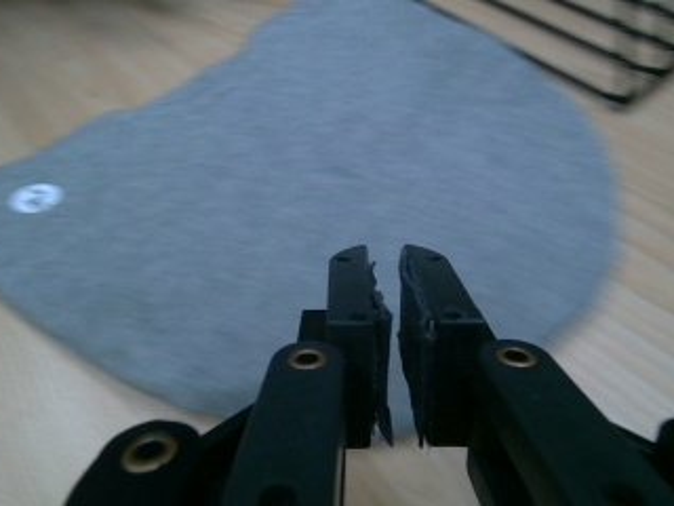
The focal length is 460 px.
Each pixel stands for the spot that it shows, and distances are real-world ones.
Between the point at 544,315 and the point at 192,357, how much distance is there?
12.0cm

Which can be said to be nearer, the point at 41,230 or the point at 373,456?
the point at 373,456

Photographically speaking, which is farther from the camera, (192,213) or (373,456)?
(192,213)

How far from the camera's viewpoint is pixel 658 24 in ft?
0.84

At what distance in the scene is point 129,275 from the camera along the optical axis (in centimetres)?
17.6

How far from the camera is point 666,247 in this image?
16.7cm

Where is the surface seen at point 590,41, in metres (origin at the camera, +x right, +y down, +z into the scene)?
(0.141, -0.117, 0.249)

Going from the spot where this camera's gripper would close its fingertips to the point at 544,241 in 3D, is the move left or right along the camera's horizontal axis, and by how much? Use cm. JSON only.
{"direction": "right", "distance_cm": 6.8}

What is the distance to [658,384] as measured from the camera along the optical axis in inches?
5.46

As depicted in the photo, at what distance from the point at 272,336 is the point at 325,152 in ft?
0.30

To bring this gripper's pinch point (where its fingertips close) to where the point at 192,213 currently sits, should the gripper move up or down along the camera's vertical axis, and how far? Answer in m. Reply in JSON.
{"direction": "up", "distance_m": 0.023}

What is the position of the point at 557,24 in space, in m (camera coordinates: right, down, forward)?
(0.128, -0.133, 0.262)

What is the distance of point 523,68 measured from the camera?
0.24 m

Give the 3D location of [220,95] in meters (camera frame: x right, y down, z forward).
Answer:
(-0.061, -0.082, 0.240)

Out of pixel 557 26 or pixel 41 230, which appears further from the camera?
pixel 557 26

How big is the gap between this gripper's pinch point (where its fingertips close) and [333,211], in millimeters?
81

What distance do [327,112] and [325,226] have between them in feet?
0.24

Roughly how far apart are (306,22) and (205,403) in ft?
0.76

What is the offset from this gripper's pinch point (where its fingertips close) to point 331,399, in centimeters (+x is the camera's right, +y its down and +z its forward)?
(-1.2, 1.3, -5.3)

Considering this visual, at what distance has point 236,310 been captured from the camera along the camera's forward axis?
0.17m

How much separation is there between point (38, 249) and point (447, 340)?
178 millimetres

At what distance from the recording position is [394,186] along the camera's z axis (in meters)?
0.19

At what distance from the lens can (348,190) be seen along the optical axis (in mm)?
195

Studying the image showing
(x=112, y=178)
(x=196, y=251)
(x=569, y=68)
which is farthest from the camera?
(x=569, y=68)

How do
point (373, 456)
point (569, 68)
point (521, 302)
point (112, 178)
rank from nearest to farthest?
point (373, 456), point (521, 302), point (112, 178), point (569, 68)

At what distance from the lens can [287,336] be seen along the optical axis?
0.16m

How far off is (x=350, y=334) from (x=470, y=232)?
11.6cm
